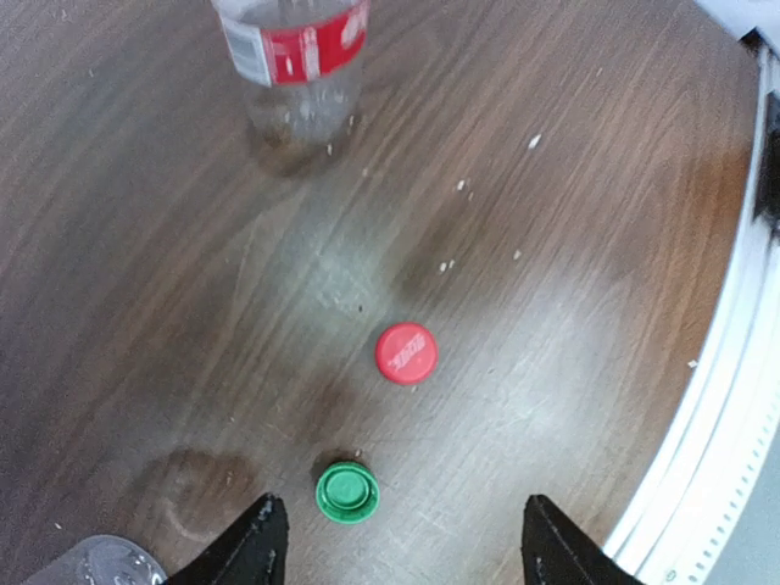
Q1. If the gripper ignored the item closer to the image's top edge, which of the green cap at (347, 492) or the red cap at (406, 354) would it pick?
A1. the green cap

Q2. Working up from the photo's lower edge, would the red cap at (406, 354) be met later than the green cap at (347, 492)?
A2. yes

